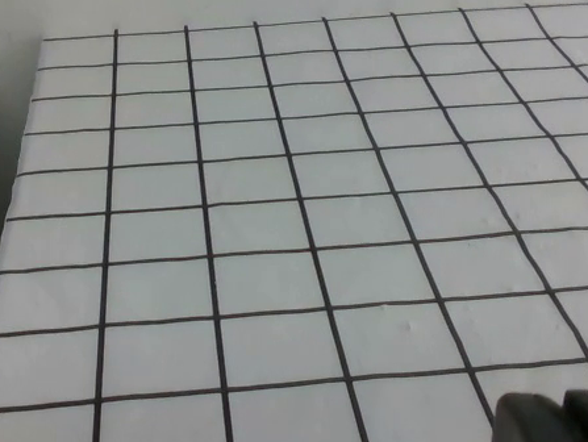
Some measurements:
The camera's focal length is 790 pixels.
Q1. What's the camera's distance to point (x=516, y=308)?
A1. Roughly 14.1 in.

Q2. Of the two, point (x=224, y=232) and point (x=99, y=24), which is closest to the camera?
A2. That would be point (x=224, y=232).

Q3. Which is nearer to the camera, would you say: point (x=275, y=149) or point (x=142, y=296)?
A3. Point (x=142, y=296) is closer to the camera.

Q4. Range to point (x=345, y=61)?
A4. Close to 21.7 in.

Q5. Under 55 in from the camera, point (x=482, y=29)? Reply YES or NO.
A5. YES

Q6. Measure the straight-line distance from point (x=275, y=149) to point (x=482, y=29).
A6. Around 8.6 in.

